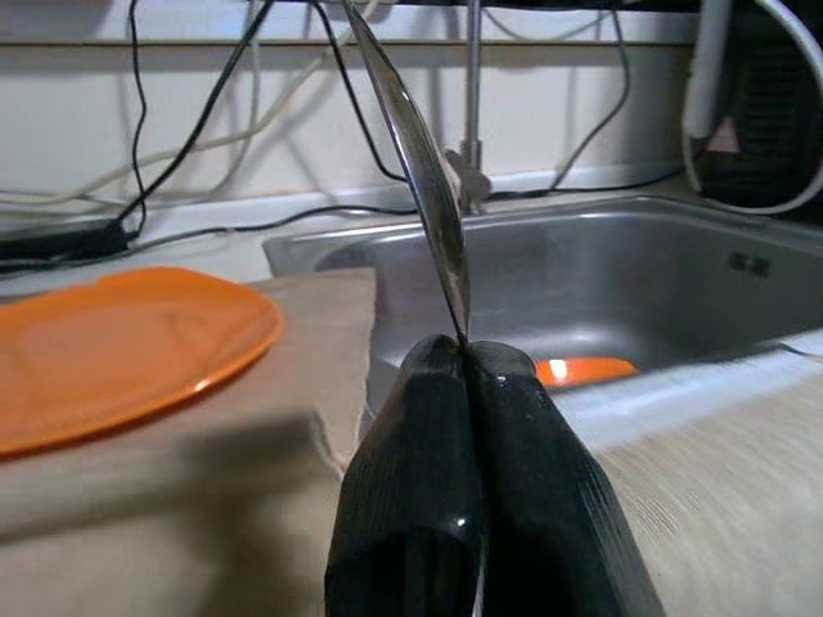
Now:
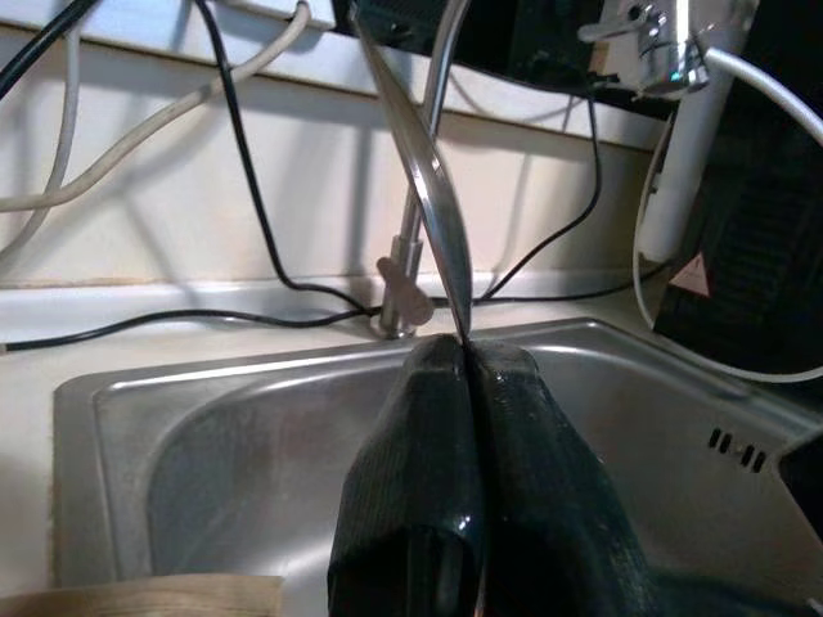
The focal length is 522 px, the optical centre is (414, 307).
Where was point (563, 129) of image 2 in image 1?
[596, 39]
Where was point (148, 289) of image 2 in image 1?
[306, 196]
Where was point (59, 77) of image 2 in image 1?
[249, 68]
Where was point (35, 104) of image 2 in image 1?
[237, 86]
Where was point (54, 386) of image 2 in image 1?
[261, 241]
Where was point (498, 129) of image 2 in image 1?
[540, 50]
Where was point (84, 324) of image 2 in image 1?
[273, 217]
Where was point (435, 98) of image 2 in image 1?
[472, 33]
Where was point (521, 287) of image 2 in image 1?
[583, 180]
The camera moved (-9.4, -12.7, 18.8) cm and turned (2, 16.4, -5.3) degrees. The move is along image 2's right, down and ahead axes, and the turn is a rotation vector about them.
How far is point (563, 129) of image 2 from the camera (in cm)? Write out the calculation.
In image 1: (596, 39)
Lens distortion: small
Without the rotation = (596, 39) rotated by (-2, -16.4, 5.3) degrees = (459, 87)
Shift in x = 459 - 563 = -104 px
Pixels from centre = 459 - 414 = 45 px
Depth = (focal length · move right - pixels from centre · move ahead) / shift = (522 · (-9.4) - 45 · 18.8) / (-104) = (-4906.8 - 846) / (-104) = -5752.8 / (-104) = 55.3 cm
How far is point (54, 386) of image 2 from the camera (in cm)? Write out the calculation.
In image 1: (261, 241)
Lens distortion: small
Without the rotation = (261, 241) rotated by (-2, -16.4, 5.3) degrees = (87, 228)
Shift in y = 228 - 386 = -158 px
Pixels from centre = 228 - 307 = -79 px
Depth = (focal length · move down - pixels from centre · move ahead) / shift = (522 · (-12.7) - (-79) · 18.8) / (-158) = (-6629.4 - (-1485.2)) / (-158) = -5144.2 / (-158) = 32.6 cm
